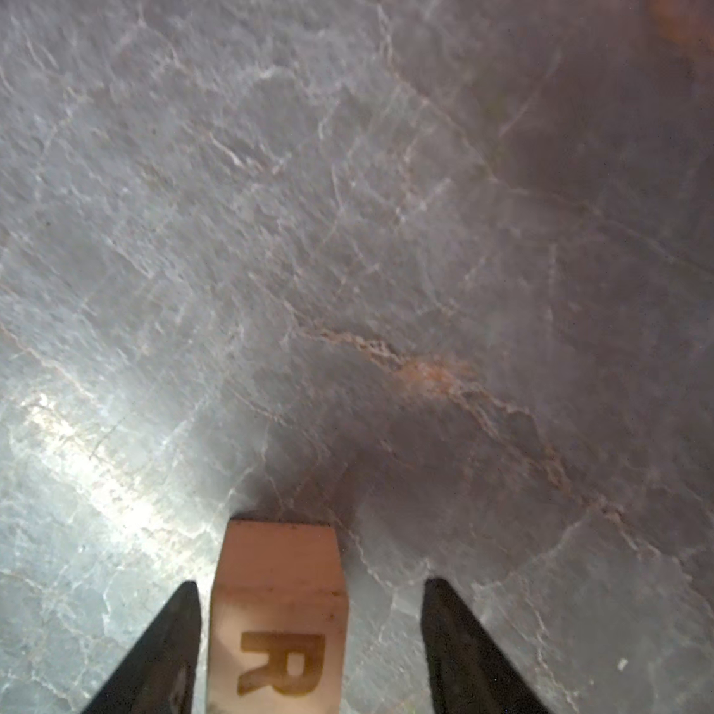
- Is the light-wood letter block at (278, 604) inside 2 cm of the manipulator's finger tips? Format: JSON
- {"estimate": true}
